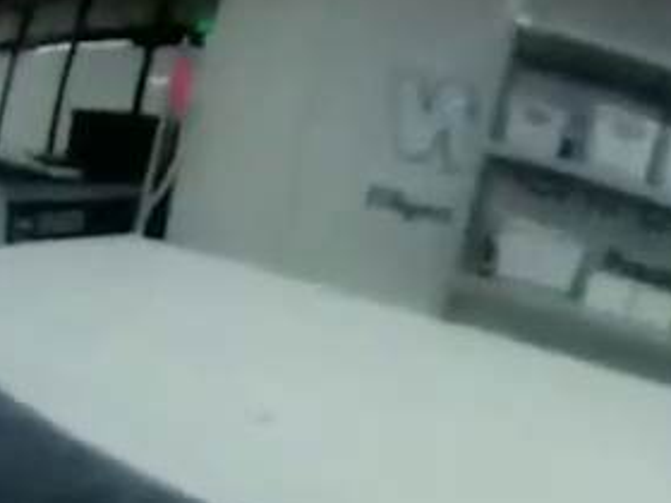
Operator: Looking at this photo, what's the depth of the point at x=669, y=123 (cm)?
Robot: 214.6 cm
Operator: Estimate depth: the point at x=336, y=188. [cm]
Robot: 278.0 cm
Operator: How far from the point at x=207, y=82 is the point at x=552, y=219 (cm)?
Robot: 206.0 cm
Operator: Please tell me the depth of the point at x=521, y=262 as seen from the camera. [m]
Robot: 2.151 m
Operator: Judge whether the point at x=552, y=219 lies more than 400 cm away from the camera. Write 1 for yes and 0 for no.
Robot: 0
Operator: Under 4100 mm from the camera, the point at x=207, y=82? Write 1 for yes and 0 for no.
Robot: 1
